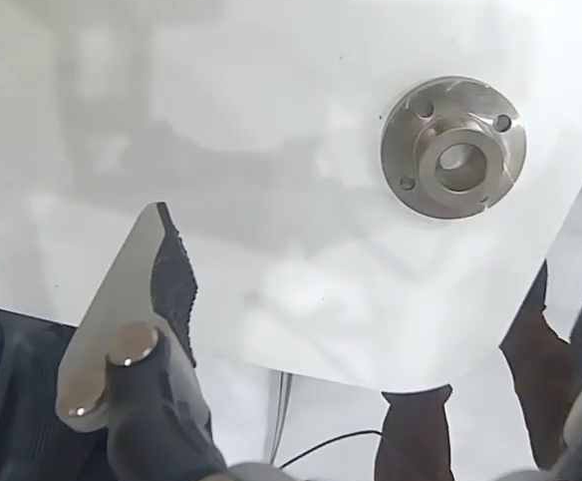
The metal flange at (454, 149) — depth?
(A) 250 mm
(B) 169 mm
B
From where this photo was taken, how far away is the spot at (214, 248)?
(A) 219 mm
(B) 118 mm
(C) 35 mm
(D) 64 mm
A
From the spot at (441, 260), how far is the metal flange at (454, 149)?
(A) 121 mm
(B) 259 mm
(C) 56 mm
C
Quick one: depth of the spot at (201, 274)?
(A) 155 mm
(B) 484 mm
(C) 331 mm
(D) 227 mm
D
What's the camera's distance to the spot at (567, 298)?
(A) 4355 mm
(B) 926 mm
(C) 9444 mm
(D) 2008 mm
B
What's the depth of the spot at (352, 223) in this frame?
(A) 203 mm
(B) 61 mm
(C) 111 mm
A
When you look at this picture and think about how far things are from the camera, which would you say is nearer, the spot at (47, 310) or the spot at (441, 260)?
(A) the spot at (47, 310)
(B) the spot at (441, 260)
B
